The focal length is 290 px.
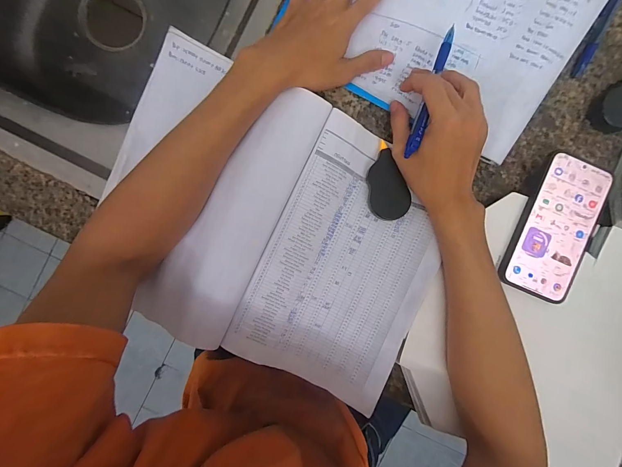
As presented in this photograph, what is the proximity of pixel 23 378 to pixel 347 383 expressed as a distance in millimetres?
285

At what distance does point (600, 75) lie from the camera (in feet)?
1.15

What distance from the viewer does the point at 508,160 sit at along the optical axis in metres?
0.35

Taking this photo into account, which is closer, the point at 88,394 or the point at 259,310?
the point at 88,394

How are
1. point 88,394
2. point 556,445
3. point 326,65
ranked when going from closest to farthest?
point 88,394 < point 326,65 < point 556,445

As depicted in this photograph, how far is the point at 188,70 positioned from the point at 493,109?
0.34 m

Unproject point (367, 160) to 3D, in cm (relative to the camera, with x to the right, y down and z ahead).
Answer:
(6.7, -8.6, 34.0)

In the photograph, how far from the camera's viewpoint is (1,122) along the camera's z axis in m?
0.34

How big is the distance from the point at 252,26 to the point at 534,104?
333 mm

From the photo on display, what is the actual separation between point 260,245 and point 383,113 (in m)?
0.21

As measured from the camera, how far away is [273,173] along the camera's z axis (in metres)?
0.32

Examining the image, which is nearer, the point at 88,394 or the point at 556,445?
the point at 88,394

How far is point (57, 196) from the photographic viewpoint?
34.0 cm

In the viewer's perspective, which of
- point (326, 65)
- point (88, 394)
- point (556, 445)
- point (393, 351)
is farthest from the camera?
point (556, 445)

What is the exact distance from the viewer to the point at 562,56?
300 mm

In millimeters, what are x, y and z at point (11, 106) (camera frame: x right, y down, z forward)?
(-358, -151, 345)

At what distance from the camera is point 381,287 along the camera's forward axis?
345 mm

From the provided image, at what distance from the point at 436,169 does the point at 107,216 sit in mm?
318

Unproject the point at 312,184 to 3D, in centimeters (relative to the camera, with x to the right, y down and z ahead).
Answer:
(0.2, -5.5, 32.7)

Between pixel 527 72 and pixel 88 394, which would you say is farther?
pixel 527 72

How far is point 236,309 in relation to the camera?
325 millimetres

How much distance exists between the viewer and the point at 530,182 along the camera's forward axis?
1.162 ft

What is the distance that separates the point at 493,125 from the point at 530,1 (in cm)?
12.2
